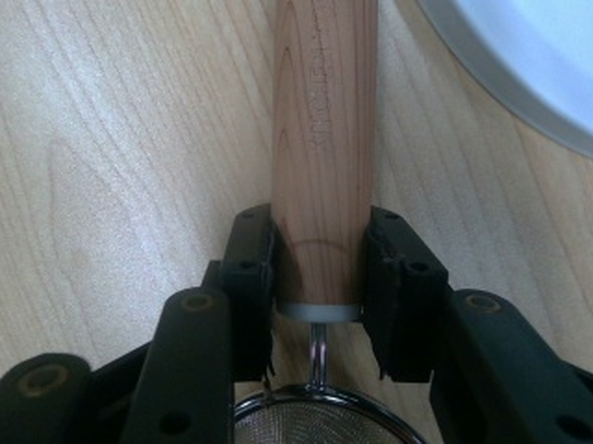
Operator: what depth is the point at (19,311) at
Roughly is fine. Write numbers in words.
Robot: one hundred six millimetres
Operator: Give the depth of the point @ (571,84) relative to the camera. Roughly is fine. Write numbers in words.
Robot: one hundred three millimetres
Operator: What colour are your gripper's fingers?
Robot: They are black.
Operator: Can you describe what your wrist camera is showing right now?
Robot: My two black gripper fingers are on either side of a wooden handle, which is joined by a metal stem to a round mesh strainer at the bottom of the view. Underneath is a light wood-grain surface. Part of a pale, rounded object shows in the top right corner.
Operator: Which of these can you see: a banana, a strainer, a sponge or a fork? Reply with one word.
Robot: Strainer
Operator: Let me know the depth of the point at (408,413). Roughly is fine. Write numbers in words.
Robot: one hundred twenty-one millimetres
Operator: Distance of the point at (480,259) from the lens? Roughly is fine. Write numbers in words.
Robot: one hundred nineteen millimetres
